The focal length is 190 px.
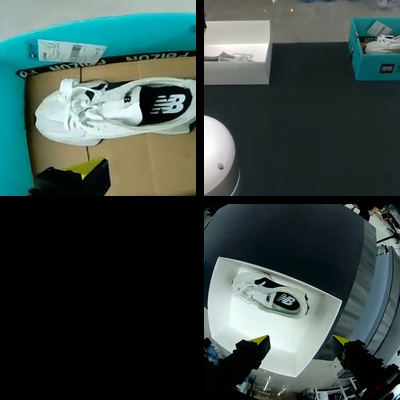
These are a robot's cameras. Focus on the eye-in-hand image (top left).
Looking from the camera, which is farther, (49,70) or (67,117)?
(49,70)

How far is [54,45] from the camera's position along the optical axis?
0.897 ft

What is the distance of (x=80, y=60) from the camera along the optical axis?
0.332 metres

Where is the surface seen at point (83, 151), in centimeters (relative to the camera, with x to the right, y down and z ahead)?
(-3.3, 9.9, 34.6)

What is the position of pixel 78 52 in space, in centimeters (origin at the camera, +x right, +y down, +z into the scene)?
(-3.6, -7.2, 29.8)

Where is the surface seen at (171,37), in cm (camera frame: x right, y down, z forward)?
(10.3, -8.9, 24.7)

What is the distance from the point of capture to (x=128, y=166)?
1.050ft

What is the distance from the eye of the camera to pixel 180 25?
21.2cm

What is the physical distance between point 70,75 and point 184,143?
0.256 m

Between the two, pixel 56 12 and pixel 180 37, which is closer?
pixel 180 37

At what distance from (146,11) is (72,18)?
0.564 m

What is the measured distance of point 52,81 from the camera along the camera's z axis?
385mm

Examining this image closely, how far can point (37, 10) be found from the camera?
147.4 centimetres

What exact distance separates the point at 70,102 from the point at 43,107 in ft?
0.229

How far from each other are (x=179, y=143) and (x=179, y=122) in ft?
0.320

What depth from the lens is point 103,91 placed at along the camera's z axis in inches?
10.71

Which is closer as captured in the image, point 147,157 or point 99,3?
point 147,157

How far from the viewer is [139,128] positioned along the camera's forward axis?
0.230 metres

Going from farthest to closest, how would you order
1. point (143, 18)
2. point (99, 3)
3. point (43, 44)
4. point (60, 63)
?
point (99, 3) → point (60, 63) → point (43, 44) → point (143, 18)

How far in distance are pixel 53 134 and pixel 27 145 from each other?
11.5 centimetres

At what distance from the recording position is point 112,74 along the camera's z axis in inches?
13.98

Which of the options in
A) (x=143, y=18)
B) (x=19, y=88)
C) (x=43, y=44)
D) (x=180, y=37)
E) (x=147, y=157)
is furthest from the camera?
(x=19, y=88)

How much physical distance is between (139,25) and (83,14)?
124.7cm
